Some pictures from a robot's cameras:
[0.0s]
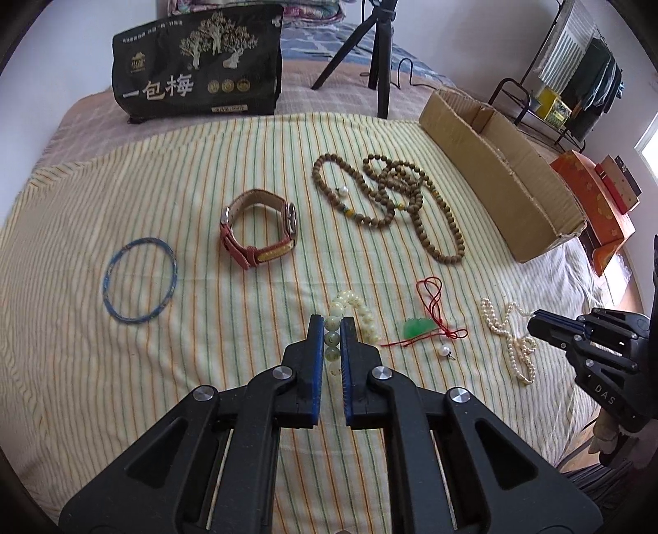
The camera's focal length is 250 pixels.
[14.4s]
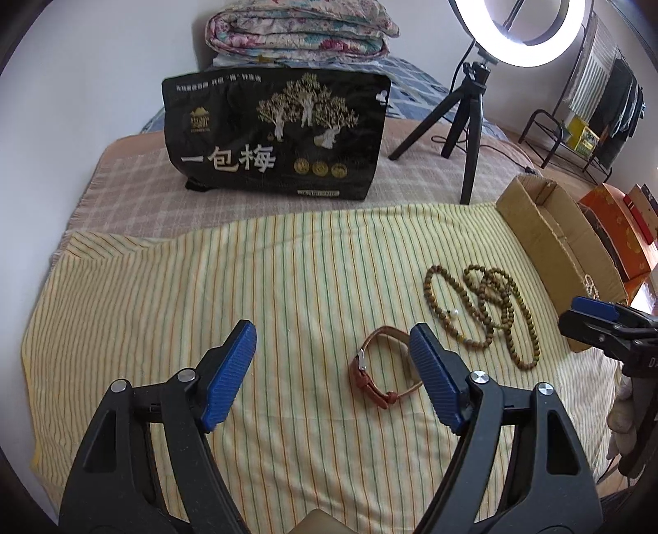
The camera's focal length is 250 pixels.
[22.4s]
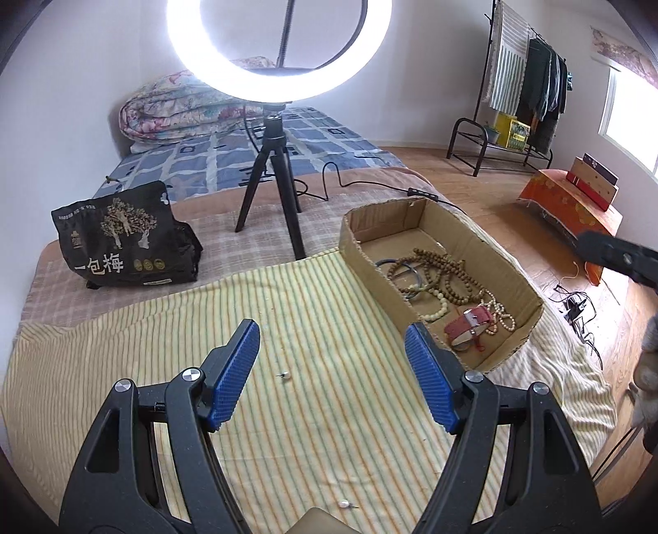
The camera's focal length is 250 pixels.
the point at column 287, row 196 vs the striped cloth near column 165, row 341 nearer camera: striped cloth near column 165, row 341
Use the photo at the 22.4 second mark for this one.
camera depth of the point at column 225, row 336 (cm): 25.8
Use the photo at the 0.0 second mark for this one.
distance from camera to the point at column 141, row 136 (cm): 22.6
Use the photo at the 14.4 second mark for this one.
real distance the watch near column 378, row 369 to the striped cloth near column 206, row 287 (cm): 16.2
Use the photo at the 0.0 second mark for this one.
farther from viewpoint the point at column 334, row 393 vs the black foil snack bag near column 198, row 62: black foil snack bag near column 198, row 62
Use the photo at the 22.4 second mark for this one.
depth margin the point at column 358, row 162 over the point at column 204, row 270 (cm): 34.9
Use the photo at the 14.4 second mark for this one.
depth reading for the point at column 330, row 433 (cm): 15.3
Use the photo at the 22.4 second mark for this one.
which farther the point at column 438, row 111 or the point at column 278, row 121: point at column 438, row 111
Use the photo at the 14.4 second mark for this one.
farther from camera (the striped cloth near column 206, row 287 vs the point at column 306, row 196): point at column 306, row 196
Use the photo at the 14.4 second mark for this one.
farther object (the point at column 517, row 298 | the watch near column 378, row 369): point at column 517, row 298
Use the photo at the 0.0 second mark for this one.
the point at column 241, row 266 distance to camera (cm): 17.2
